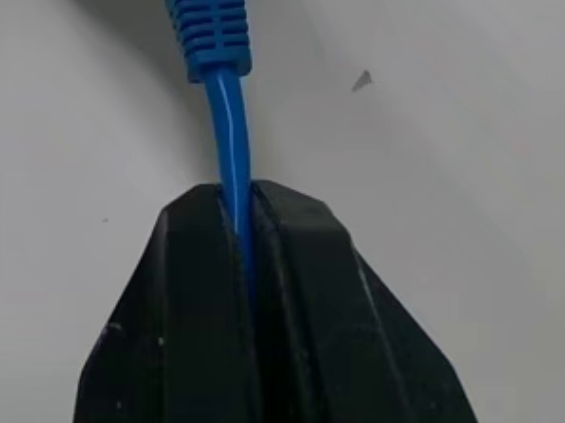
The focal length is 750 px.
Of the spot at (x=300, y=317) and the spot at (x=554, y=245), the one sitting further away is the spot at (x=554, y=245).
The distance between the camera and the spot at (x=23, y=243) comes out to 0.144 m.
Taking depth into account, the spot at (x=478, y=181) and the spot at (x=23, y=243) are 0.098 m apart.
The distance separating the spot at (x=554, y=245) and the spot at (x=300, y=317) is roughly 0.112 m.
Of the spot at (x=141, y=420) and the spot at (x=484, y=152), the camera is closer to the spot at (x=141, y=420).
